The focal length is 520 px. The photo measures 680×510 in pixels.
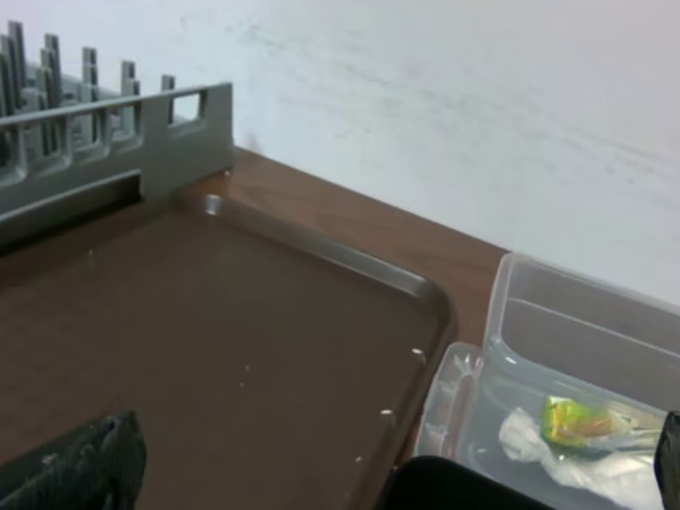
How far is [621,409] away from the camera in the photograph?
0.309 m

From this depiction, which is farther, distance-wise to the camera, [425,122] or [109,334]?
[425,122]

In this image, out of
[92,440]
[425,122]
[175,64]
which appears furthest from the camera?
[175,64]

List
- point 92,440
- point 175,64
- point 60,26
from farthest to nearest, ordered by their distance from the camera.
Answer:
point 60,26
point 175,64
point 92,440

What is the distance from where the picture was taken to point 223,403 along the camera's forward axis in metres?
0.321

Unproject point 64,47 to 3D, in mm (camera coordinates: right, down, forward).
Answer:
(-380, -289, 767)

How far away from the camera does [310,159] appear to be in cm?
66.7

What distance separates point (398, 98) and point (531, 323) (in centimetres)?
32.9

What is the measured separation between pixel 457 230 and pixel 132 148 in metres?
0.356

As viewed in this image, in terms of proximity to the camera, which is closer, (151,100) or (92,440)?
(92,440)

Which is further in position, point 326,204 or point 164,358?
point 326,204

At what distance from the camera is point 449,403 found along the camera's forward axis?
35.0 centimetres

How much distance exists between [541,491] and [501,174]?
1.200 feet

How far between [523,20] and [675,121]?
0.180 meters

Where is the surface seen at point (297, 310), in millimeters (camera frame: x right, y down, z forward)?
(-32, 44, 416)

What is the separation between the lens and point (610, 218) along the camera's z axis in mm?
535

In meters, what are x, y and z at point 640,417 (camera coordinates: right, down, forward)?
(0.191, 0.104, 0.310)

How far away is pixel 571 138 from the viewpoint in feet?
1.721

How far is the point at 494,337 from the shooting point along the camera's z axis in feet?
0.861

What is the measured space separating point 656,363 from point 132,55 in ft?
2.341

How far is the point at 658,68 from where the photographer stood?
18.50 inches

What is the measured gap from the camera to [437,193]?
0.610 metres

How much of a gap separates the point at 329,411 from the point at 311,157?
0.402m
